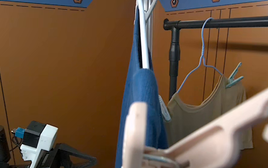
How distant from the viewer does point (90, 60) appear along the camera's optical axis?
2.866 feet

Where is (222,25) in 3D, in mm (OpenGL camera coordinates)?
(199, 121, -462)

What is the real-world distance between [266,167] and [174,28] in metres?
0.512

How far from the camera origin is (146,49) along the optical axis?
0.112 m

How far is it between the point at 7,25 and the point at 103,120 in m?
0.510

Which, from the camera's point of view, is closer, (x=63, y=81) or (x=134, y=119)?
(x=134, y=119)

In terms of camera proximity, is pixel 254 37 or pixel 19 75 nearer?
pixel 254 37

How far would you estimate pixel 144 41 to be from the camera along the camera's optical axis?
0.115 meters

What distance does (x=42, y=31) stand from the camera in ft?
2.470

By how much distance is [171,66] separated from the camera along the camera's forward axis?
0.600 m

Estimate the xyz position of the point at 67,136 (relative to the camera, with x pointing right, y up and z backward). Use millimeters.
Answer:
(-282, -214, -873)

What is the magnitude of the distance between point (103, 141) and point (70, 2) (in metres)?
0.581

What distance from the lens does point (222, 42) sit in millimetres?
722

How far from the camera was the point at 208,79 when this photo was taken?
779 millimetres

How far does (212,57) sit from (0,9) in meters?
0.730

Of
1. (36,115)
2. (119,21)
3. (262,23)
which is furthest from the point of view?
(119,21)

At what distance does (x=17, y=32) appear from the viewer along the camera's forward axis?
0.709 meters
